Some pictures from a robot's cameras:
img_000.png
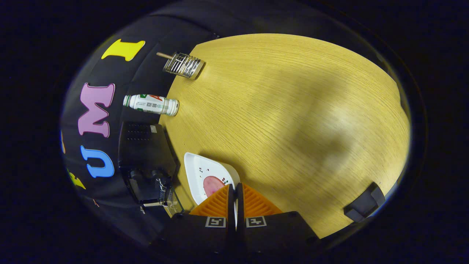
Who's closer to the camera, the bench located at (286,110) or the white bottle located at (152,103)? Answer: The bench.
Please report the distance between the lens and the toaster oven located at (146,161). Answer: 24.7 cm.
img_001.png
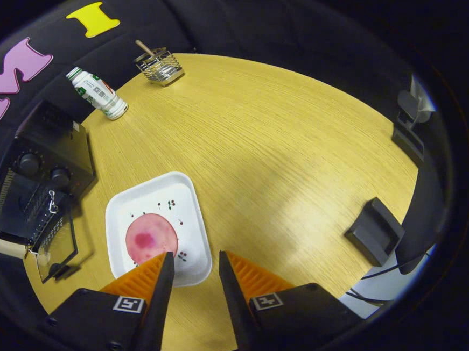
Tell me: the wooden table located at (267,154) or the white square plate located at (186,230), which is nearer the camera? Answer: The white square plate.
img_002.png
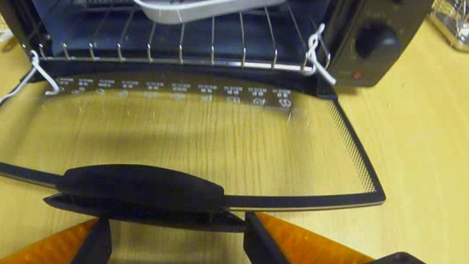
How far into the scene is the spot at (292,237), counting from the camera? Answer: 12.9 cm.
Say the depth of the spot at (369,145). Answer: 24.6 cm.
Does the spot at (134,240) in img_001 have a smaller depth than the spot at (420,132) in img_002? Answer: Yes.
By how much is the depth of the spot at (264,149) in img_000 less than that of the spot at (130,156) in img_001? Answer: 10.0 cm.
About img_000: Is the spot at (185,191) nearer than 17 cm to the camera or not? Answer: No.
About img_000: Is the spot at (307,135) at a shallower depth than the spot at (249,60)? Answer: Yes.
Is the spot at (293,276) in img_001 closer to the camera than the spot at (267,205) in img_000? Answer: No.
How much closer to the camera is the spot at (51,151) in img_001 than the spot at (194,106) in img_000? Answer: 13.5 cm.
